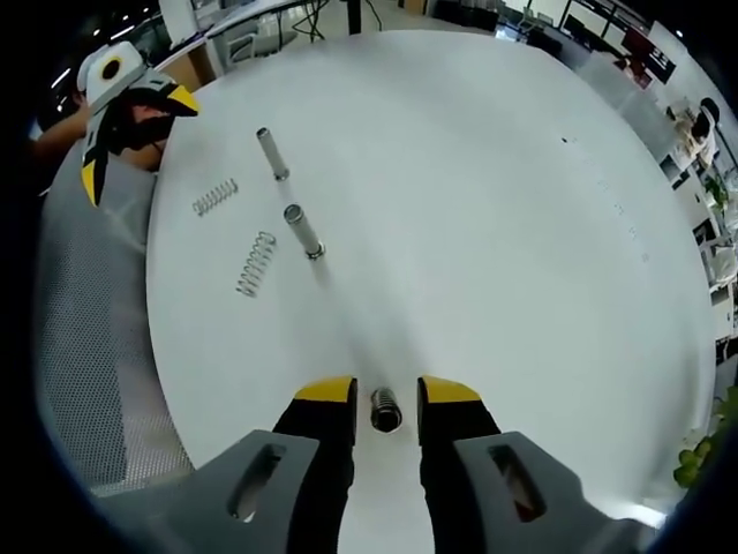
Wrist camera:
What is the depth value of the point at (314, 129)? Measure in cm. That's 23.7 centimetres.
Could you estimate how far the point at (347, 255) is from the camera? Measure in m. 0.187 metres.
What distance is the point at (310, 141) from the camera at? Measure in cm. Looks like 23.0 centimetres.
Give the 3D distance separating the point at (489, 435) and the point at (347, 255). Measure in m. Estimated: 0.156 metres.
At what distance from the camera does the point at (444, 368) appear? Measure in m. That's 0.160 metres.
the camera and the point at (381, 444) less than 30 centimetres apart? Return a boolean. True
